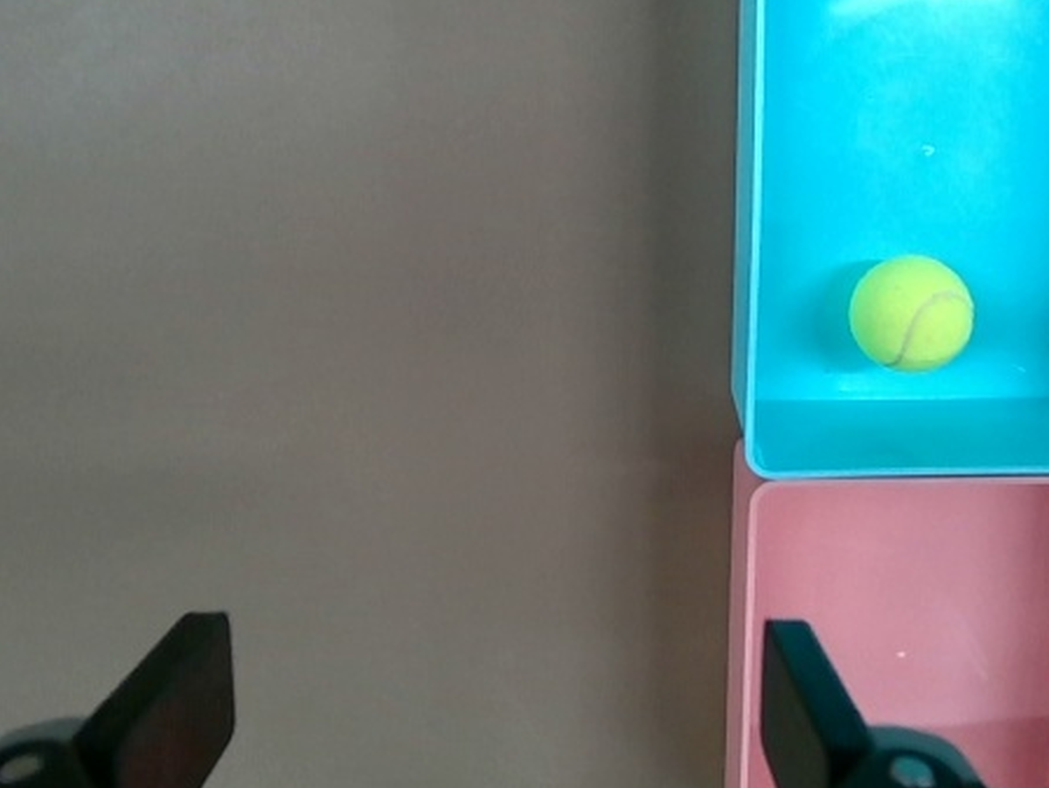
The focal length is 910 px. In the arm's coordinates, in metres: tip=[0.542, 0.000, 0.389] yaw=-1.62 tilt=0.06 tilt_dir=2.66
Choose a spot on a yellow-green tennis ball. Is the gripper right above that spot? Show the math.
Yellow-green tennis ball: pixel (914, 305)
Spot straight below the gripper: (556, 297)
Offset right in the image: about 0.196 m
Offset up in the image: about 0.004 m
Image right, in the arm's axes = (cos(yaw), sin(yaw)) = (cos(-1.62), sin(-1.62)) = (-0.049, -0.999)
Image up, in the arm's axes = (-sin(yaw), cos(yaw)) = (0.999, -0.049)
Move = offset right * image right + offset up * image up = 0.196 * (-0.049, -0.999) + 0.004 * (0.999, -0.049) = (-0.006, -0.196) m
Goal = tip + move = (0.542, 0.000) + (-0.006, -0.196) = (0.536, -0.196) m
Distance to move = sqrt((-0.006)^2 + (-0.196)^2) = 0.196 m
Lined up (within 0.02 m)? 0.196 >= 0.02, so no
